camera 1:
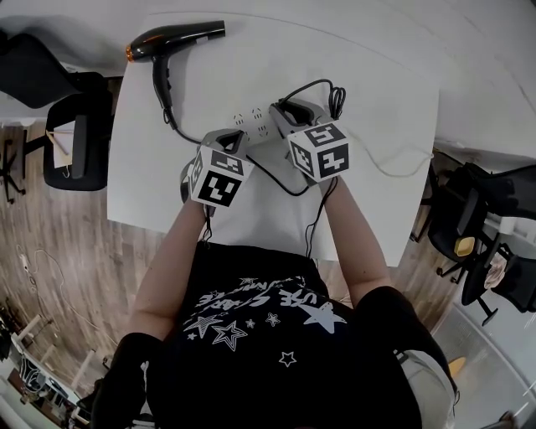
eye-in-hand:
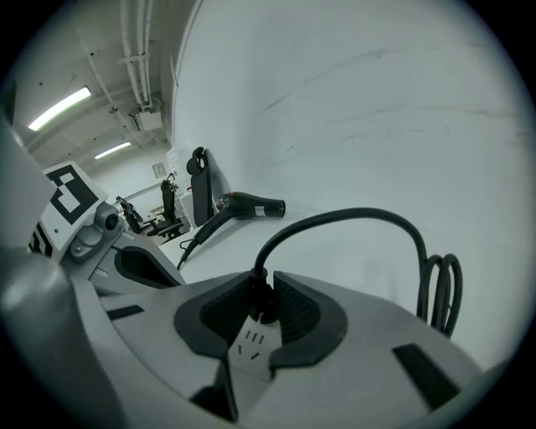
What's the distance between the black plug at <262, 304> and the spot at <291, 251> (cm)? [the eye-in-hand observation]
12.5
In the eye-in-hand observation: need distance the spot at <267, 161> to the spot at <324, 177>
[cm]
20.9
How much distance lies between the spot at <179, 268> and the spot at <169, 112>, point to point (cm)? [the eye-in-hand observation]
321.3
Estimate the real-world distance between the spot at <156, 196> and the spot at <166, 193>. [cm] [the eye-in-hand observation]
254.3
